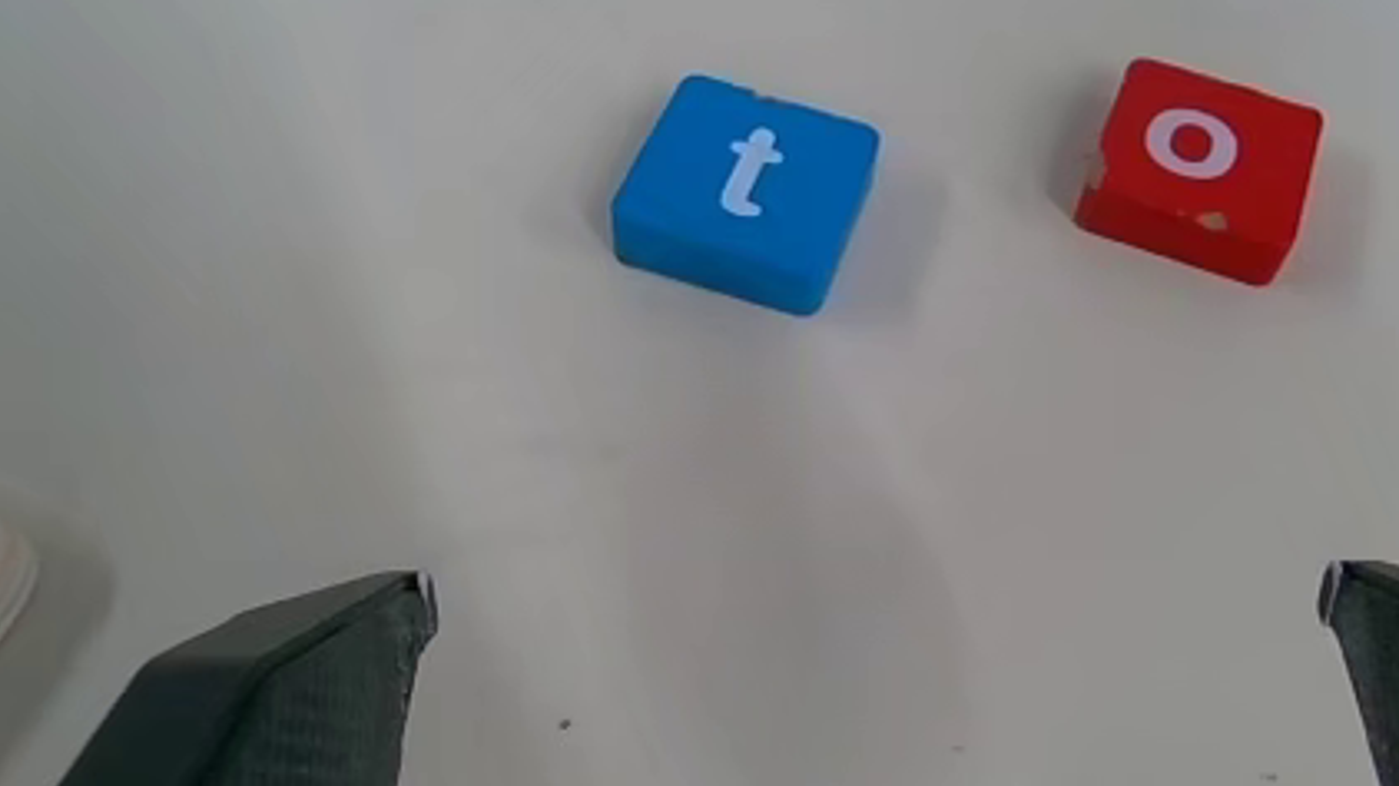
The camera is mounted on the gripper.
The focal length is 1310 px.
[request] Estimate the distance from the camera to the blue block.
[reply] 18.2 centimeters
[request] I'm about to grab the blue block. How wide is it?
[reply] 3.2 centimeters
